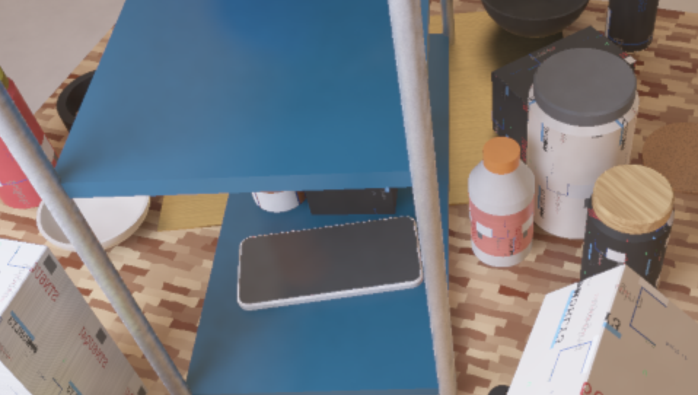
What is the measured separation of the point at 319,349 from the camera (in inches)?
26.62

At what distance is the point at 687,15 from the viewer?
0.916 m

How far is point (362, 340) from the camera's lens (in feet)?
2.216

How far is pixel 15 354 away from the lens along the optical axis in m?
0.535

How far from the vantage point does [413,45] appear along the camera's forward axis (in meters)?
0.380

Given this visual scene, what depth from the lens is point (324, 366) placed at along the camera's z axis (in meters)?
0.665

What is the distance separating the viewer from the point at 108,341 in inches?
24.76

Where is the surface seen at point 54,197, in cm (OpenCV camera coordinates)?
(-16.2, 0.0, 48.5)

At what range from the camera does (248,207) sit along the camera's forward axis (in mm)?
792

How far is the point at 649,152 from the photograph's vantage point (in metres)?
0.780
